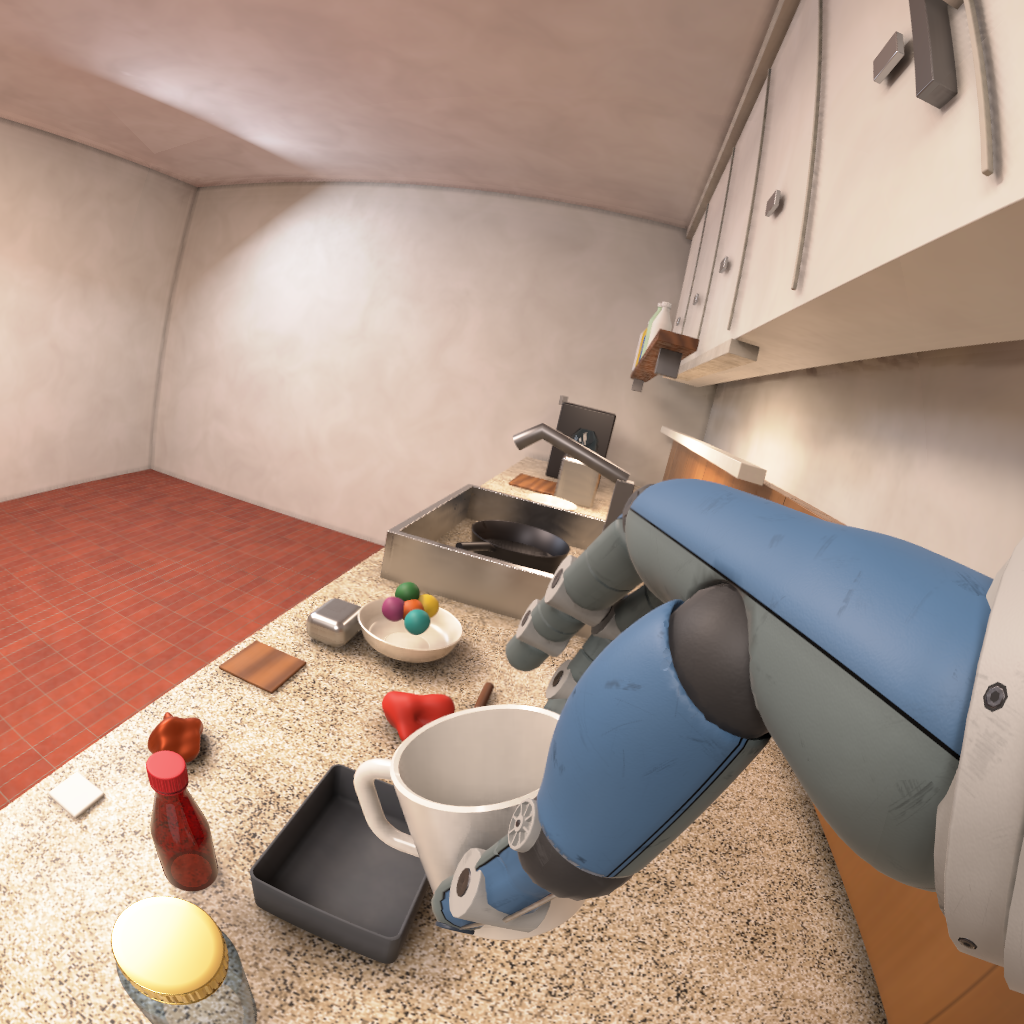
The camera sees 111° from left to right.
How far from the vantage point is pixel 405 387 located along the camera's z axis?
3567mm

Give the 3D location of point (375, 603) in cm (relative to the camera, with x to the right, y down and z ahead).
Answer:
(-24.2, 16.2, 90.9)

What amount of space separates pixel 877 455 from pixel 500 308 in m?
2.78

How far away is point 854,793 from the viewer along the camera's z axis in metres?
0.06

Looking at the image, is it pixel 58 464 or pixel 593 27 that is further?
pixel 58 464

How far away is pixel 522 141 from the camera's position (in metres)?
2.28

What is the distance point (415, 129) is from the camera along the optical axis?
230.7 centimetres

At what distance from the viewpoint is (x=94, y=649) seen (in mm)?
1732

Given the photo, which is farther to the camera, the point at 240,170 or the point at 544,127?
the point at 240,170

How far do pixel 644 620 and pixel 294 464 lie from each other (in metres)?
4.12

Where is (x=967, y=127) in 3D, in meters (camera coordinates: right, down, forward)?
(0.410, -0.346, 0.256)

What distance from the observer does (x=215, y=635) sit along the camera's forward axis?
216.6cm

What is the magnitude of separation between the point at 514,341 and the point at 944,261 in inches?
124.09

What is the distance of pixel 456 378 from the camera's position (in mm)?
3489

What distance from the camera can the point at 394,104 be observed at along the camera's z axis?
6.633ft

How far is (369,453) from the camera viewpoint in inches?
146.30

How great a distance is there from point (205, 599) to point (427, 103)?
272.9 cm

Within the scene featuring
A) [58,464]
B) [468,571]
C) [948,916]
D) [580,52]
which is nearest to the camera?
[948,916]

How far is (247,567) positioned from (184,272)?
9.447 feet

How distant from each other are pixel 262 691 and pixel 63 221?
160.21 inches

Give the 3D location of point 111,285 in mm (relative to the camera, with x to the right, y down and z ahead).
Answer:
(-3177, -1797, 3091)

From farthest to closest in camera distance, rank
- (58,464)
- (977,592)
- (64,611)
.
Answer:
(58,464) → (64,611) → (977,592)

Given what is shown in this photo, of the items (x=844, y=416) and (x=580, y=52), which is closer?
(x=844, y=416)
